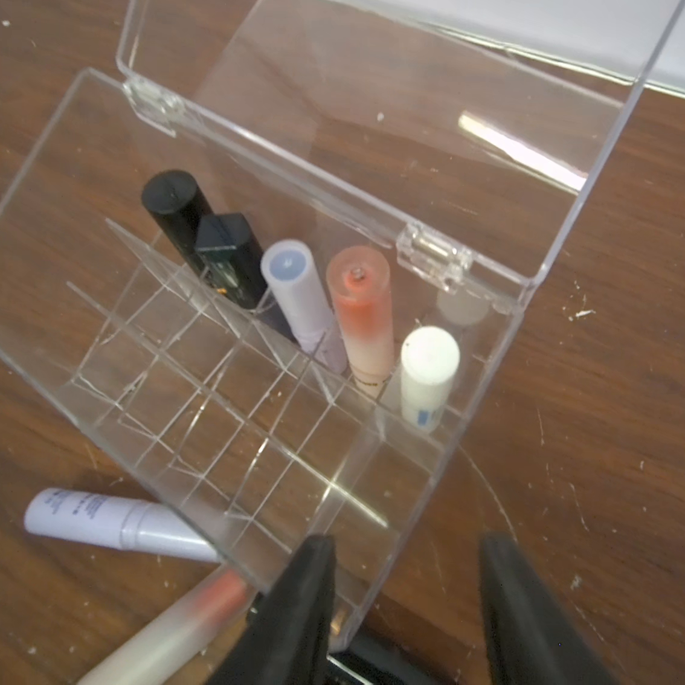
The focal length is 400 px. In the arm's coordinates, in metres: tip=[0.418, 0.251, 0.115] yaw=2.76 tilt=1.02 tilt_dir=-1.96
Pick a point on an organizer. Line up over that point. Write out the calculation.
Organizer: at (355, 122)
Spot straight below the gripper: (386, 570)
Error right in the picture ≈ -0.028 m
Error up in the picture ≈ 0.271 m
Picture right, in the arm's axes = (cos(yaw), sin(yaw)) = (cos(2.76), sin(2.76)) = (-0.928, 0.372)
Picture up, in the arm's axes = (-sin(yaw), cos(yaw)) = (-0.372, -0.928)
Move = error right × picture right + error up × picture up = -0.028 × (-0.928, 0.372) + 0.271 × (-0.372, -0.928) = (-0.075, -0.262) m
New position = tip + move = (0.418, 0.251) + (-0.075, -0.262) = (0.343, -0.011) m
Distance to move = √((-0.075)² + (-0.262)²) = 0.273 m
Lined up before moving (within 0.02 m)? 0.273 ≥ 0.02, so no
